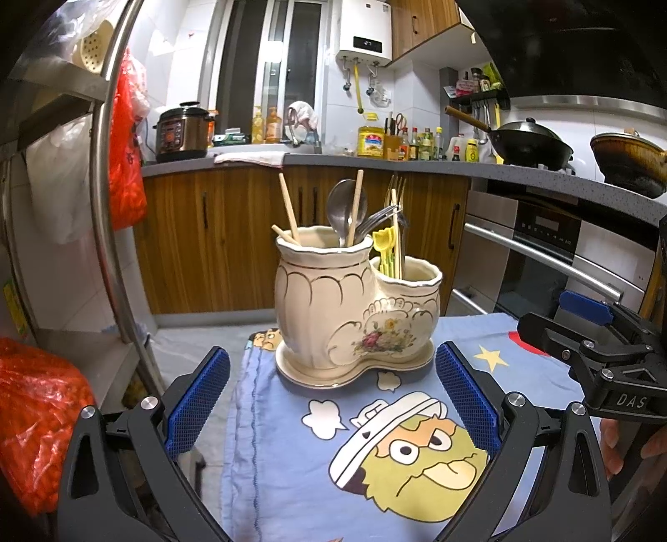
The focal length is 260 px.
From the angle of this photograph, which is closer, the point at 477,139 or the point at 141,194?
the point at 141,194

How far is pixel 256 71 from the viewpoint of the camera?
126.6 centimetres

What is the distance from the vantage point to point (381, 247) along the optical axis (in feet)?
0.94

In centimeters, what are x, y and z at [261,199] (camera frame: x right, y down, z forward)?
(-29.7, -30.7, 98.5)

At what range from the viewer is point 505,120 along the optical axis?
35.88 inches

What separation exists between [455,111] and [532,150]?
300mm

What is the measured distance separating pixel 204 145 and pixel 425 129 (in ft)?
3.96

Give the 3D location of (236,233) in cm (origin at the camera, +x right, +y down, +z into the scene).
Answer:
(-40.7, -17.5, 100.9)

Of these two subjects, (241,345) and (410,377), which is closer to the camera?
(410,377)

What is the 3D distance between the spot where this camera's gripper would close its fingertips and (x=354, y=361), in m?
0.12

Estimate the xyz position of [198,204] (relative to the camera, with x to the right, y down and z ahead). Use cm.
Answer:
(-55.2, -28.9, 91.5)

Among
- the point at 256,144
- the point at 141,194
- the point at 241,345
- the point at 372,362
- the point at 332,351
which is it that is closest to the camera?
the point at 332,351

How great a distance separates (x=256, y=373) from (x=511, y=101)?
4.746ft

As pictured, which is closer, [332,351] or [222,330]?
[332,351]

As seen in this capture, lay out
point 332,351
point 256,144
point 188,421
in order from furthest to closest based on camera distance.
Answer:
point 256,144
point 332,351
point 188,421

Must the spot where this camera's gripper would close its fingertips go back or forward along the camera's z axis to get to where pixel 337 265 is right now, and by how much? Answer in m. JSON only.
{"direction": "forward", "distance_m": 0.063}

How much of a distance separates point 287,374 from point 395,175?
41.71 inches

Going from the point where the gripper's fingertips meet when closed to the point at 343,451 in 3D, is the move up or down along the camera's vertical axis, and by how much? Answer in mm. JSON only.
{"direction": "down", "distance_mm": 114}

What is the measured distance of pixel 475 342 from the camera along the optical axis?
31.9 cm

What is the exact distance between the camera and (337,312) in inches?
7.94

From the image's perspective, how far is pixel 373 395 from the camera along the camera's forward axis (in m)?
0.24

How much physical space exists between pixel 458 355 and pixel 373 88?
1.79 meters

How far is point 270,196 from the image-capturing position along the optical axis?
0.99 meters

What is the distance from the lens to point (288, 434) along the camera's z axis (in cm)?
19.3

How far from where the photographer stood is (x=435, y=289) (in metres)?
0.24

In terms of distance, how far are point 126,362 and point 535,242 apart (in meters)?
0.85

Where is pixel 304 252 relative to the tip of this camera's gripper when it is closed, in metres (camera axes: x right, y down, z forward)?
(-0.022, -0.052, 0.059)
